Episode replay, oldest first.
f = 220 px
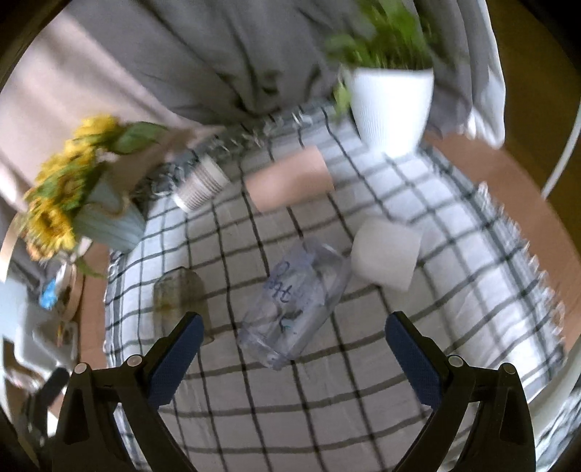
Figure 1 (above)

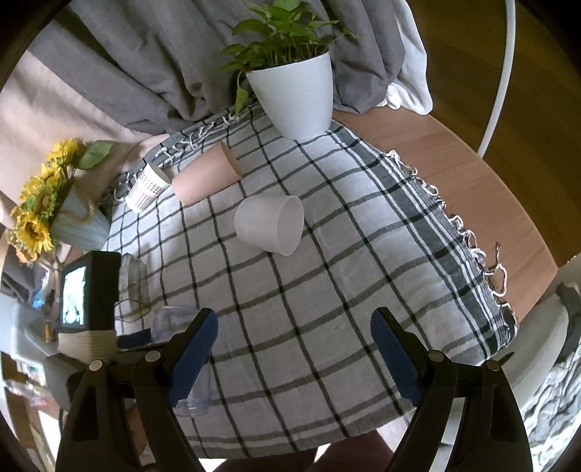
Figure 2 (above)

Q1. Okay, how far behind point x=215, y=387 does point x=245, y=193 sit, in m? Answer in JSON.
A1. {"value_m": 0.121}

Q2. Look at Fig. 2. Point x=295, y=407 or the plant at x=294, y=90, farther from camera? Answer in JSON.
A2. {"value": "plant at x=294, y=90"}

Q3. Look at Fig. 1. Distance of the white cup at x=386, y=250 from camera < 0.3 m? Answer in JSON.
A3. {"value": true}

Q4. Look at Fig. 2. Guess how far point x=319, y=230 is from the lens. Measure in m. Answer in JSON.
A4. {"value_m": 0.279}

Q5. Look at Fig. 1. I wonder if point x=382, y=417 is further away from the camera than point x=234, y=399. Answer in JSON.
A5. {"value": false}

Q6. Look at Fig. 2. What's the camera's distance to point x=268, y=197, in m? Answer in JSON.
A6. {"value_m": 0.244}

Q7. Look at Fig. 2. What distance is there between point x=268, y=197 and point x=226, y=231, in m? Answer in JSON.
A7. {"value_m": 0.104}

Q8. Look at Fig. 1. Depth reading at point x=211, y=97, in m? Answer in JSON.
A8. {"value_m": 0.333}

